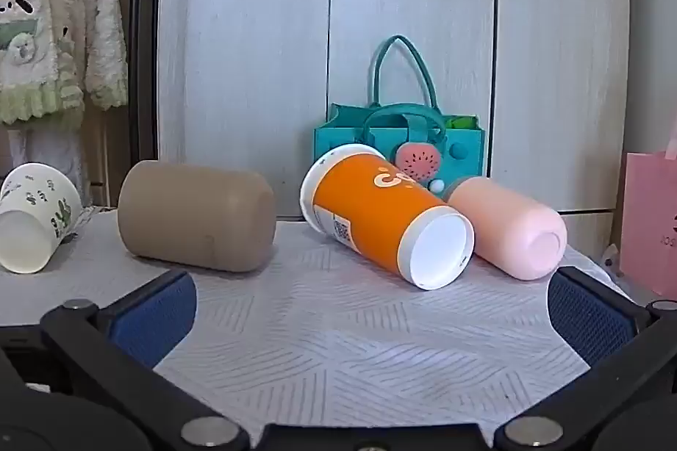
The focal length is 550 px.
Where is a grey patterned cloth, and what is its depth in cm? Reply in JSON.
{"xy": [324, 338], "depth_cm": 29.8}
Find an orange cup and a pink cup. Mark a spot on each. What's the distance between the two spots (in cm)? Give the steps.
Orange cup: pixel (356, 196), depth ≈ 41.2 cm
Pink cup: pixel (520, 236), depth ≈ 38.2 cm
Offset across the image ≈ 12.1 cm
Depth offset = 41.2 − 38.2 = 3.0 cm
Total distance = √(offset across the image² + depth offset²) = √(12.1² + 3.0²) = 12.5 cm
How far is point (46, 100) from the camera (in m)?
0.752
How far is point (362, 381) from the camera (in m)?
0.257
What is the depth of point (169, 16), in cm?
102.9
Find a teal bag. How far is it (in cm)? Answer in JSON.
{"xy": [381, 126], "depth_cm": 96.6}
